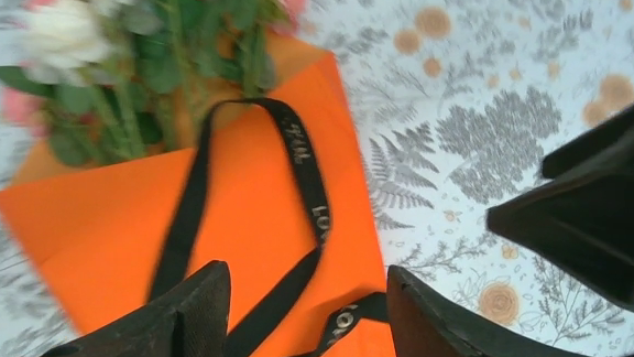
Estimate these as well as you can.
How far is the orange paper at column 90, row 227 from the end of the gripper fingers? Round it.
From the fingertips, the distance to the orange paper at column 90, row 227 comes to 25 cm.
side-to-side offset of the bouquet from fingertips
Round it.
In the left-right direction, the bouquet is displaced from the claw by 15 cm to the left.
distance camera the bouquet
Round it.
The bouquet appears at a camera distance of 35 cm.
